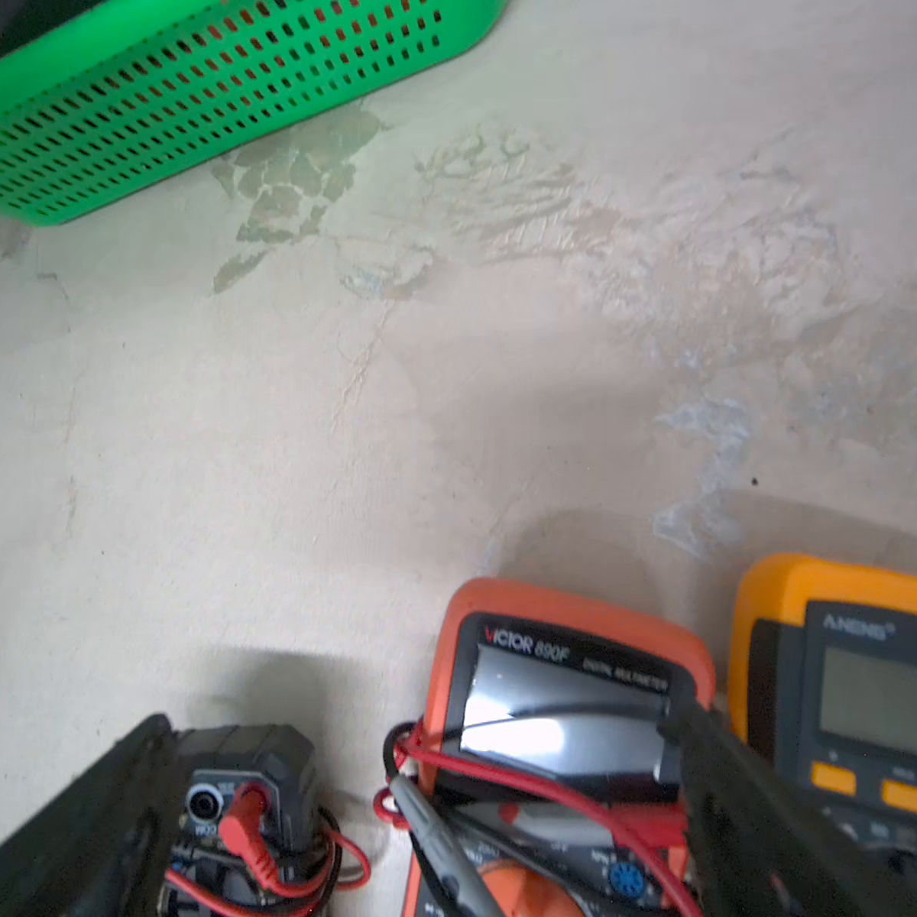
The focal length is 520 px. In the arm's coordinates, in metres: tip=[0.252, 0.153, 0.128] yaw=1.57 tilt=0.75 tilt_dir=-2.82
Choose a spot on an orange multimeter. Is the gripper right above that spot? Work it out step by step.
Orange multimeter: at (560, 673)
Going straight down, the gripper lands at: (490, 685)
Gap right in the image ≈ 0.022 m
Gap up in the image ≈ 0.004 m
Image right, in the arm's axes = (cos(yaw), sin(yaw)) = (cos(1.57), sin(1.57)) = (0.001, 1.000)
Image up, in the arm's axes = (-sin(yaw), cos(yaw)) = (-1.000, 0.001)
Move = gap right × image right + gap up × image up = 0.022 × (0.001, 1.000) + 0.004 × (-1.000, 0.001) = (-0.004, 0.022) m
New position = tip + move = (0.252, 0.153) + (-0.004, 0.022) = (0.248, 0.175) m
Distance to move = √((-0.004)² + 0.022²) = 0.022 m
Lined up (within 0.02 m)? 0.022 ≥ 0.02, so no
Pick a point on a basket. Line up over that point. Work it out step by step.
Basket: at (153, 84)
Going straight down, the gripper lands at: (490, 685)
Gap right in the image ≈ -0.142 m
Gap up in the image ≈ 0.229 m
Image right, in the arm's axes = (cos(yaw), sin(yaw)) = (cos(1.57), sin(1.57)) = (0.001, 1.000)
Image up, in the arm's axes = (-sin(yaw), cos(yaw)) = (-1.000, 0.001)
Move = gap right × image right + gap up × image up = -0.142 × (0.001, 1.000) + 0.229 × (-1.000, 0.001) = (-0.229, -0.142) m
New position = tip + move = (0.252, 0.153) + (-0.229, -0.142) = (0.023, 0.011) m
Distance to move = √((-0.229)² + (-0.142)²) = 0.269 m
Lined up already (within 0.02 m)? 0.269 ≥ 0.02, so no
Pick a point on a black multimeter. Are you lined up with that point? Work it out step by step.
Black multimeter: at (891, 676)
Going straight down, the gripper lands at: (490, 685)
Gap right in the image ≈ 0.108 m
Gap up in the image ≈ 0.007 m
Image right, in the arm's axes = (cos(yaw), sin(yaw)) = (cos(1.57), sin(1.57)) = (0.001, 1.000)
Image up, in the arm's axes = (-sin(yaw), cos(yaw)) = (-1.000, 0.001)
Move = gap right × image right + gap up × image up = 0.108 × (0.001, 1.000) + 0.007 × (-1.000, 0.001) = (-0.007, 0.108) m
New position = tip + move = (0.252, 0.153) + (-0.007, 0.108) = (0.245, 0.261) m
Distance to move = √((-0.007)² + 0.108²) = 0.108 m
Lined up (within 0.02 m)? 0.108 ≥ 0.02, so no
